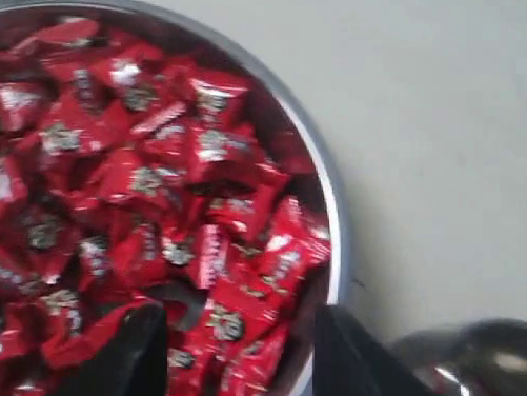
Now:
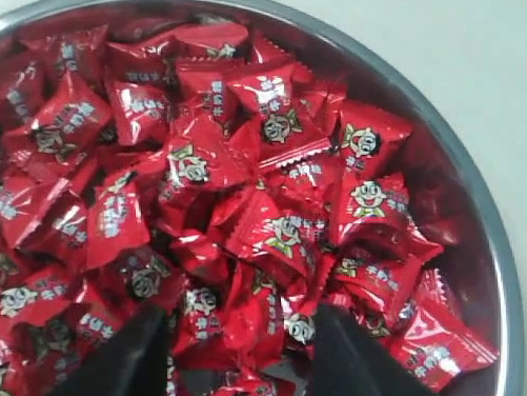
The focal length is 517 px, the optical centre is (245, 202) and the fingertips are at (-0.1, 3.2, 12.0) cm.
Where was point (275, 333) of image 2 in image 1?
[155, 261]
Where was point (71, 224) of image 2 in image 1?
out of view
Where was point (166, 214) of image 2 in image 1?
[51, 180]
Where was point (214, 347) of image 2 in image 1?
[110, 279]
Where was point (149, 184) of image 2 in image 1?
[29, 158]
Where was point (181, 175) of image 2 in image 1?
[54, 146]
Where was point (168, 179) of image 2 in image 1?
[43, 151]
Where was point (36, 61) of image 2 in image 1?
out of view
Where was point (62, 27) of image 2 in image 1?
out of view
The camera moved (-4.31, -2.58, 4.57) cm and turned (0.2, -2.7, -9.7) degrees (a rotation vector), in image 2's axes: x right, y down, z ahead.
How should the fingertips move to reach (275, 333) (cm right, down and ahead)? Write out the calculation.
Same point in image 1: (155, 261)
Lens distortion: small
Corrected for the turn = (155, 261) rotated by (-0.2, 2.7, 9.7) degrees = (171, 249)
Shift in x = 171 - 275 = -104 px
Pixels from centre = 171 - 245 = -74 px
Depth = (focal length * move right - pixels from centre * move ahead) / shift = (517 * (-4.31) - (-74) * 4.57) / (-104) = (-2228.27 - (-338.18)) / (-104) = -1890.09 / (-104) = 18.2 cm
Right of the camera = (x - centre x) * depth / focal length = (275 - 245) * 18.2 / 517 = 1.1 cm
Down from the camera = (y - centre y) * depth / focal length = (333 - 202) * 18.2 / 517 = 4.6 cm
From the fingertips = (right, down, depth) - fingertips = (1.1, 4.6, 18.2) - (-0.1, 3.2, 12.0) = (1.2, 1.4, 6.2) cm
Is that point where the fingertips would close? no
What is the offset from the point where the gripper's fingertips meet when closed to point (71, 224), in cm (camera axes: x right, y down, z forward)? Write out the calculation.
Same point in image 1: out of view, so can't triangulate
Estimated depth ~ 18.6 cm
Right of the camera = (x - centre x) * depth / focal length = (71 - 245) * 18.6 / 517 = -6.3 cm
Down from the camera = (y - centre y) * depth / focal length = (224 - 202) * 18.6 / 517 = 0.8 cm
From the fingertips = (right, down, depth) - fingertips = (-6.3, 0.8, 18.6) - (-0.1, 3.2, 12.0) = (-6.2, -2.4, 6.6) cm
Is that point where the fingertips would close? no
